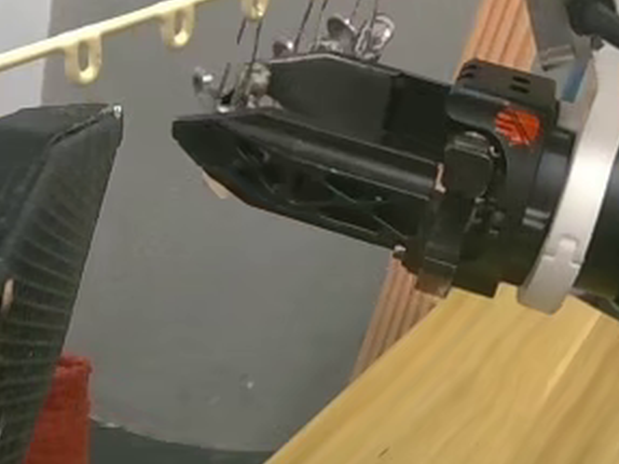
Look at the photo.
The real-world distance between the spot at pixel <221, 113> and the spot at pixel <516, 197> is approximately 8 centimetres.
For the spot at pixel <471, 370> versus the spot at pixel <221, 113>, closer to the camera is the spot at pixel <221, 113>.
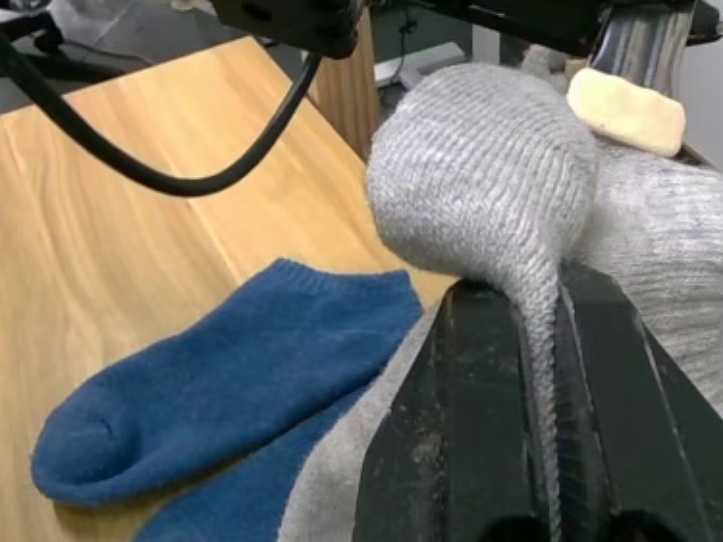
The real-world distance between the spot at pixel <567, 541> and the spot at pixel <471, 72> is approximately 6 centimetres.
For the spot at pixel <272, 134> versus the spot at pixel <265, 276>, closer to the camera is the spot at pixel <272, 134>.
